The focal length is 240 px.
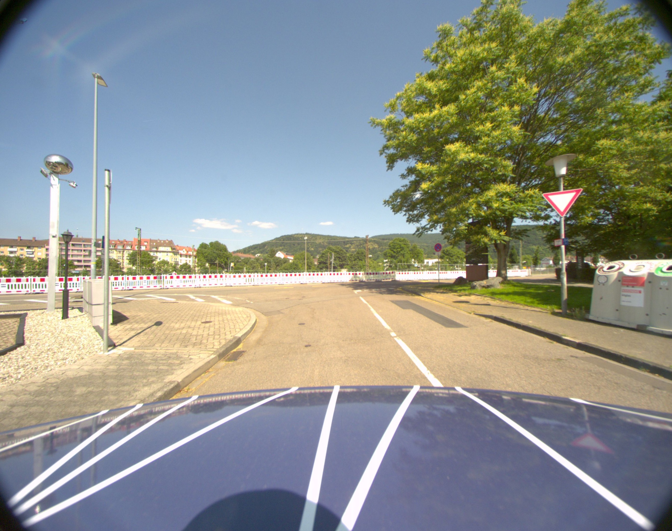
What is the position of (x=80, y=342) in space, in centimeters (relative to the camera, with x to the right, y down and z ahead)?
(-534, 155, 490)

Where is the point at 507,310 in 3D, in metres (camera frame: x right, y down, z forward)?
(6.07, 1.50, 8.43)

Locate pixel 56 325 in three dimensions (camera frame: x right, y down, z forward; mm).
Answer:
(-7186, 1463, 6045)

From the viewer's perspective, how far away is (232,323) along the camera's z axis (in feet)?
23.1

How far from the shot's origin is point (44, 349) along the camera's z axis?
14.7ft

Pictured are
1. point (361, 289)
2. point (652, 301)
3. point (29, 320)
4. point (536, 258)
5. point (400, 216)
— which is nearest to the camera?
point (652, 301)

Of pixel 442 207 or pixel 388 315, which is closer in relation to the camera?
pixel 388 315

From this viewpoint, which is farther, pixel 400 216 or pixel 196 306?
pixel 400 216

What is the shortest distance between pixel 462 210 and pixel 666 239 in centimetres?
596

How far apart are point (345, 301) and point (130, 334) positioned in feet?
25.6

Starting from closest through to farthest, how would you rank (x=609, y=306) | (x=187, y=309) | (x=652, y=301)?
(x=652, y=301), (x=609, y=306), (x=187, y=309)

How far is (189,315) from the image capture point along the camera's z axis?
27.4 ft

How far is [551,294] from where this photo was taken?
10095 mm

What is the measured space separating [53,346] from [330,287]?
15.1 metres

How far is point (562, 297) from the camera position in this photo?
9.47 metres

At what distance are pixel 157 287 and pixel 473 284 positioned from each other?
22.0 meters

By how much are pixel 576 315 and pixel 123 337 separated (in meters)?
12.3

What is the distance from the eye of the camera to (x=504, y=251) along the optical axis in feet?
44.1

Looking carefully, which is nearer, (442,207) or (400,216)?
(442,207)

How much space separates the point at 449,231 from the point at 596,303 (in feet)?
19.8

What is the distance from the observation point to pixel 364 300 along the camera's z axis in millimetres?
12113

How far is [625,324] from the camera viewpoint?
5.20m

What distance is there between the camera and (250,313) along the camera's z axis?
9257mm
